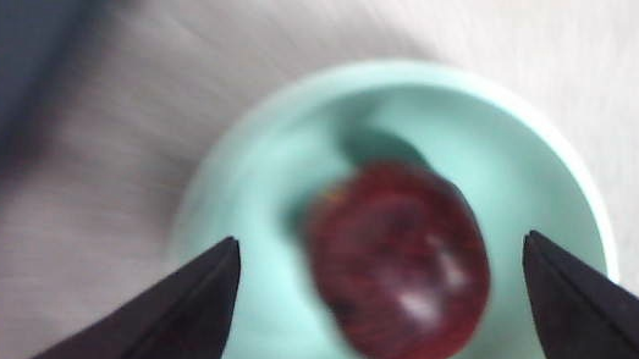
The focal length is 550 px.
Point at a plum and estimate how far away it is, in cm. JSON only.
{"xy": [398, 264], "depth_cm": 14.6}
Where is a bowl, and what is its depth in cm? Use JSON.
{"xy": [540, 154], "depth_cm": 15.9}
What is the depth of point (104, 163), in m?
0.198
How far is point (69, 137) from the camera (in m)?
0.197
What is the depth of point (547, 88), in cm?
20.9
